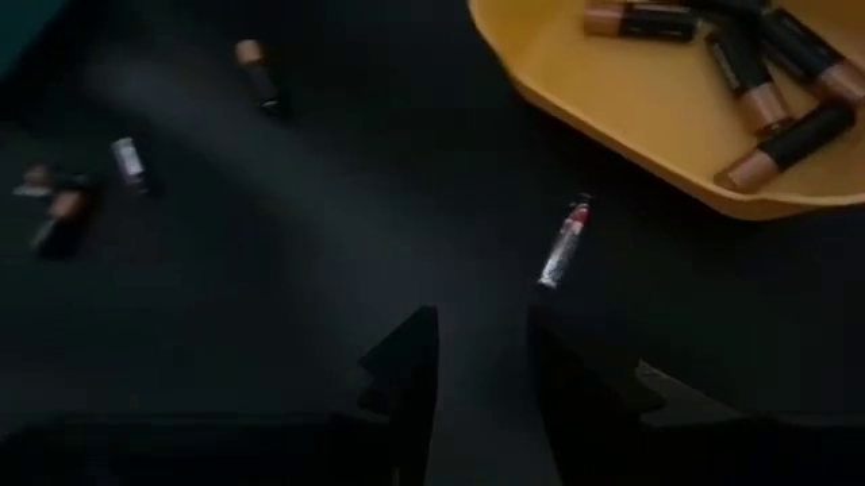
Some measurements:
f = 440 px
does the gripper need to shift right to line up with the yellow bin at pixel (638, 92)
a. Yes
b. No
a.

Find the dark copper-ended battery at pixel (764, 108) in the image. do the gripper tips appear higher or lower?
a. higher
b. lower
b.

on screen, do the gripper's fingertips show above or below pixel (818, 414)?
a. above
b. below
a.

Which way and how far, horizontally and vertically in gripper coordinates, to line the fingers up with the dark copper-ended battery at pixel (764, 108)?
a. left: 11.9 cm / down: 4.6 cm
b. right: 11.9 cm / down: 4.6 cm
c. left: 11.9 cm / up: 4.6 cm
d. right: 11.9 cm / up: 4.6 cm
d.

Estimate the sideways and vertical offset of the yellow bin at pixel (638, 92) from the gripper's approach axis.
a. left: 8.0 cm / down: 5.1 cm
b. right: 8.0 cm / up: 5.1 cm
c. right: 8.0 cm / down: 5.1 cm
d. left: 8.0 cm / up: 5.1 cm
b.

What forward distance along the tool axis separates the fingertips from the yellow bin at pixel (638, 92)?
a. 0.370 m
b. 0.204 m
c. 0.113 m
c.

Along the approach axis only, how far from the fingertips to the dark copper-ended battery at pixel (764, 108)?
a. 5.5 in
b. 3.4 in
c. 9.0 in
b.

